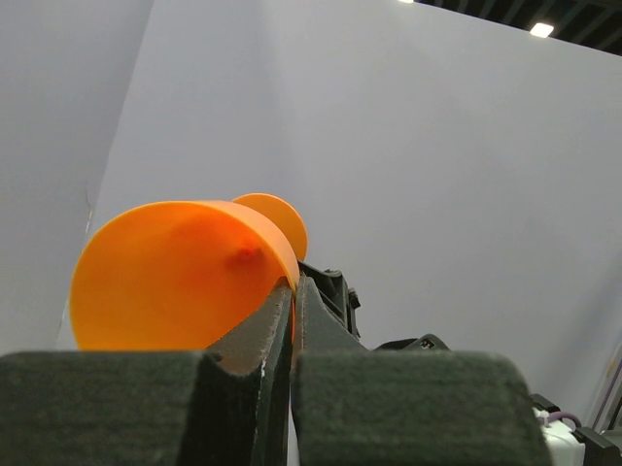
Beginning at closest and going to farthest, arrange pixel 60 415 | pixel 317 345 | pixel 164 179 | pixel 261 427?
pixel 60 415 < pixel 261 427 < pixel 317 345 < pixel 164 179

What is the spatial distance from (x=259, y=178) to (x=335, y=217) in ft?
0.549

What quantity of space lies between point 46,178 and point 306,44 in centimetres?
53.0

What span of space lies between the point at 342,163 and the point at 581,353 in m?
0.529

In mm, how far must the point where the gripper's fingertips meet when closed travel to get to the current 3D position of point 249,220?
31

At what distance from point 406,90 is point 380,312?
401 mm

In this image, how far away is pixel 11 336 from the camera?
28.47 inches

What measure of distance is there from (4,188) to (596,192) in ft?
3.177

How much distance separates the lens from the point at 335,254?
0.712m

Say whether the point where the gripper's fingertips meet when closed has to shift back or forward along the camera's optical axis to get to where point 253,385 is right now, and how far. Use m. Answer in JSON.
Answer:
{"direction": "back", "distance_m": 0.102}

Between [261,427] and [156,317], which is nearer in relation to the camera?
[261,427]

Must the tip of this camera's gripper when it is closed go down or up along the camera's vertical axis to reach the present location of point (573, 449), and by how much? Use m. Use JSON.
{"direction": "down", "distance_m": 0.185}

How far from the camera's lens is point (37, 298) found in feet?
2.468

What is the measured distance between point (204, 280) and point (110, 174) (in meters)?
0.742

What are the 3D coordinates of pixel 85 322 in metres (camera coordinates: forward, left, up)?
(0.142, 0.086, -0.032)

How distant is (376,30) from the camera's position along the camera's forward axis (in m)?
0.675

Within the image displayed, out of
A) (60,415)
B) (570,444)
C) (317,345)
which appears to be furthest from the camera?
(570,444)

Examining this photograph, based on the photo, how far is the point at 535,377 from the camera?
0.659 meters

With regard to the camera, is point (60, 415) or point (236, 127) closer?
point (60, 415)

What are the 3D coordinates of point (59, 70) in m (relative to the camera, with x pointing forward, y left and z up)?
(0.624, 0.422, 0.278)

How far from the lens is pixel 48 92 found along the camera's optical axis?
62.0 cm

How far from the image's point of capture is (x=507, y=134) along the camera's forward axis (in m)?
0.644

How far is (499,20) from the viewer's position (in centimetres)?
255.7

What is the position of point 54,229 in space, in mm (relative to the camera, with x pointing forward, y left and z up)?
(731, 503, 16)

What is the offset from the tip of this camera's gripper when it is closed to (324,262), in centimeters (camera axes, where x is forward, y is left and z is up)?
(56.9, -2.5, -2.8)

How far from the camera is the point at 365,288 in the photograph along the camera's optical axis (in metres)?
0.705
